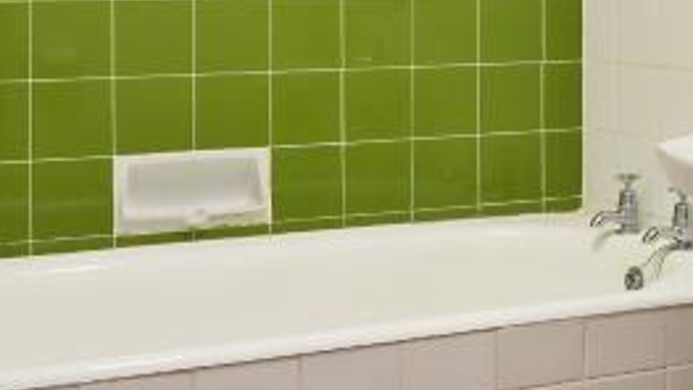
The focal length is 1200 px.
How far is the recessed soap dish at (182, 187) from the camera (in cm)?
277.1
